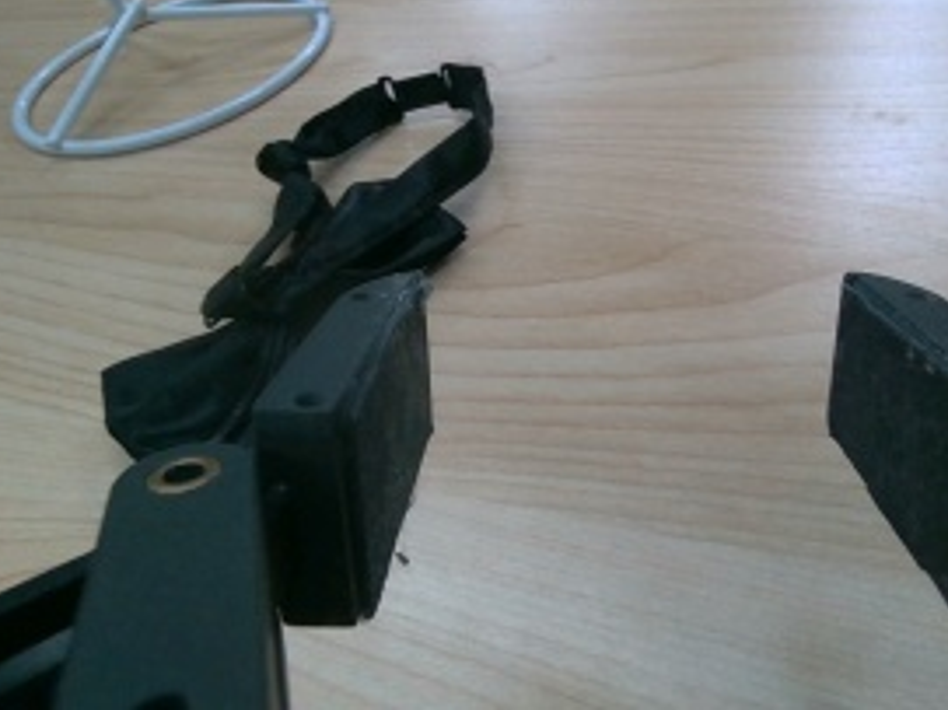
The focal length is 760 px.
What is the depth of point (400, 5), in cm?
34.3
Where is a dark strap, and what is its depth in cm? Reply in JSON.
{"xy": [183, 386], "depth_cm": 17.7}
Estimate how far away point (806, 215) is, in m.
0.205
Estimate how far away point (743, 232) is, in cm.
20.4
